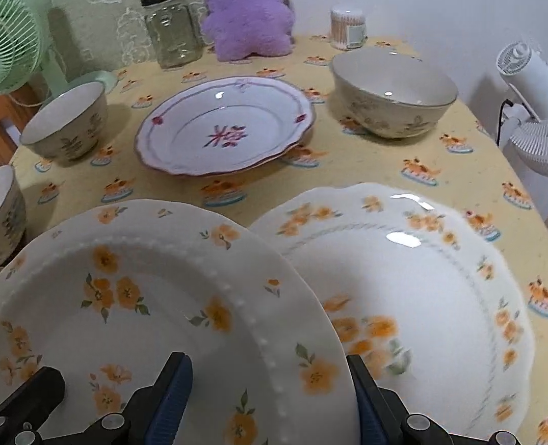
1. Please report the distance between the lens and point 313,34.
51.4 cm
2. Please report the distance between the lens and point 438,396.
15.3 cm
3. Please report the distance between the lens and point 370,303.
19.5 cm
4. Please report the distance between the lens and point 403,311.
18.7 cm
